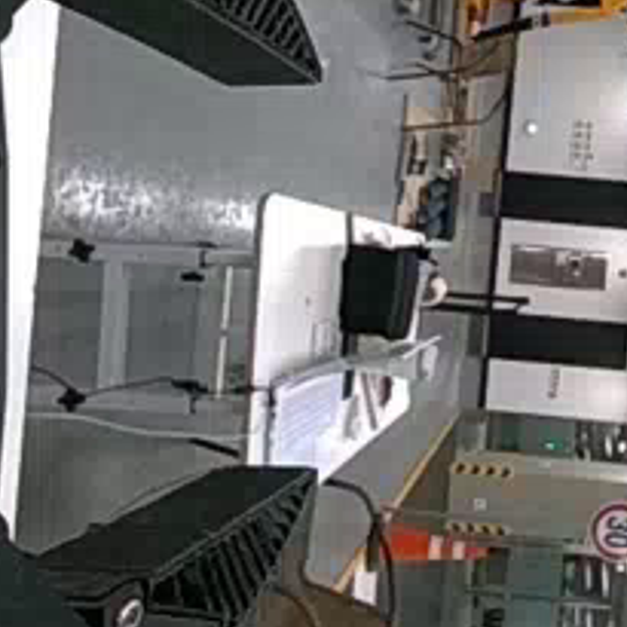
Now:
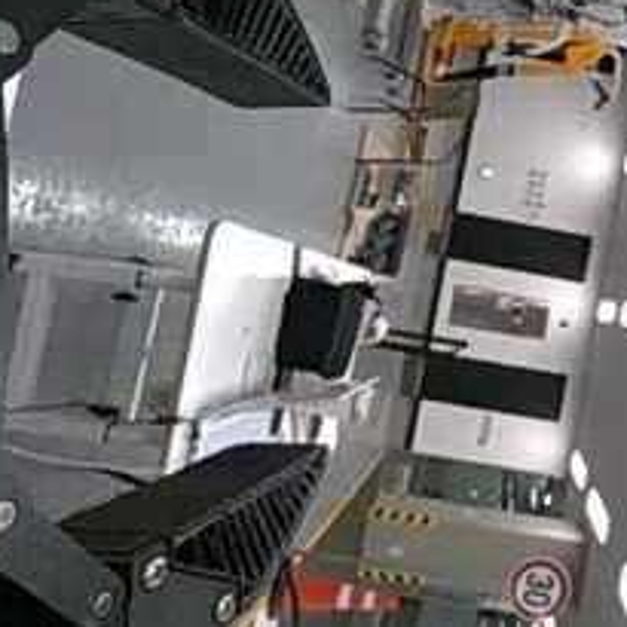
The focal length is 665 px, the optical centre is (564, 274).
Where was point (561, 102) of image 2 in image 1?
[600, 47]
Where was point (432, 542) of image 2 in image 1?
[514, 494]
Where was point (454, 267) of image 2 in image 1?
[509, 226]
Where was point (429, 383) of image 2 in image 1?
[496, 342]
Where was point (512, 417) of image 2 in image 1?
[579, 369]
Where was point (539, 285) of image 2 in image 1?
[595, 237]
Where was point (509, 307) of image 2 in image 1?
[567, 261]
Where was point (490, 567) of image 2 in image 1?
[571, 514]
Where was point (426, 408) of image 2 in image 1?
[495, 366]
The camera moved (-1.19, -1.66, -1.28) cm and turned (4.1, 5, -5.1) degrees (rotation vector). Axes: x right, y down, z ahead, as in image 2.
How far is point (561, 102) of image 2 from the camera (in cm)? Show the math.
Same point in image 1: (600, 47)
Lens distortion: small
Corrected for the turn = (600, 47) rotated by (-4.1, -5, 5.1) degrees = (559, 101)
Disparity in x = 559 − 561 = -2 px, too small to triangulate
Estimated depth ≈ 912.2 cm
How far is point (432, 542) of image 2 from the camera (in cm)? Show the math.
Same point in image 1: (514, 494)
Lens distortion: small
Corrected for the turn = (514, 494) rotated by (-4.1, -5, 5.1) degrees = (431, 543)
Disparity in x = 431 − 432 = -1 px, too small to triangulate
Estimated depth ≈ 719.9 cm
